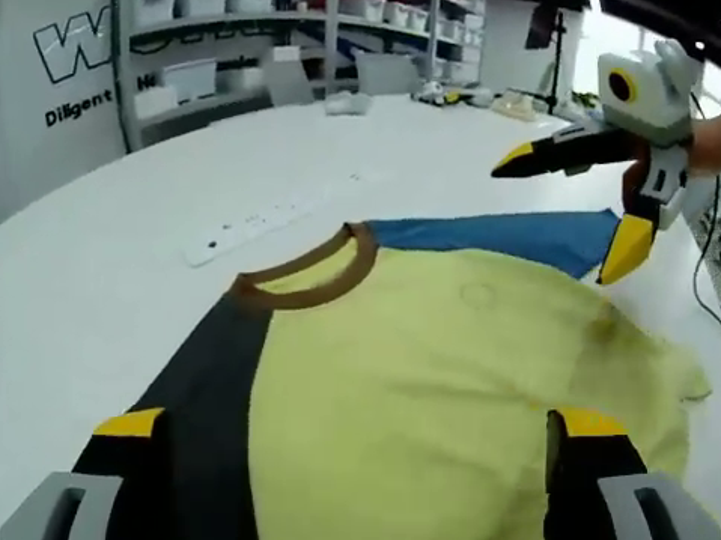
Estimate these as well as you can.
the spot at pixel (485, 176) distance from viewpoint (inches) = 19.2
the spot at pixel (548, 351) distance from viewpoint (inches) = 8.2
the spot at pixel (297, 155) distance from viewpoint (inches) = 20.8
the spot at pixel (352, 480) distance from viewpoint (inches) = 5.5
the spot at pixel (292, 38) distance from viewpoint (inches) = 91.2
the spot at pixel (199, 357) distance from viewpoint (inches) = 7.8
